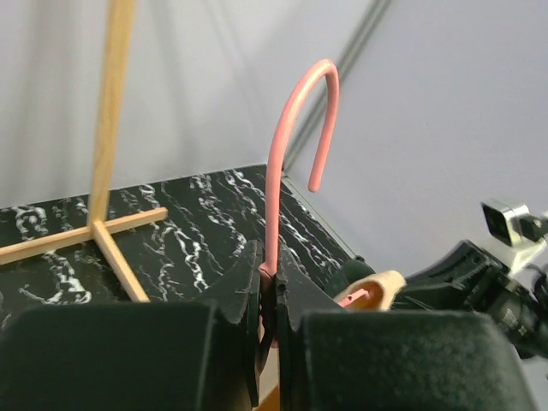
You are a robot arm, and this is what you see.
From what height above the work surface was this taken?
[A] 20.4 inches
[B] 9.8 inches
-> [A]
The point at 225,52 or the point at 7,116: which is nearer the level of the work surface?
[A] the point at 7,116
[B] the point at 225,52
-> [A]
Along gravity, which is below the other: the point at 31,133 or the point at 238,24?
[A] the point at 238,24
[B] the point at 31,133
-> [B]
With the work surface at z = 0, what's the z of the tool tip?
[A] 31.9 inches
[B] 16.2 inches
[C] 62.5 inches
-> [B]
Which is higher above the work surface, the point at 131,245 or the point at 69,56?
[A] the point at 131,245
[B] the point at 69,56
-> [B]
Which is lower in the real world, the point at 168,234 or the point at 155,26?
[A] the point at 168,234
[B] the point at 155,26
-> [A]
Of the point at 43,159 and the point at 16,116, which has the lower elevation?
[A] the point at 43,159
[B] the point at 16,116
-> [A]
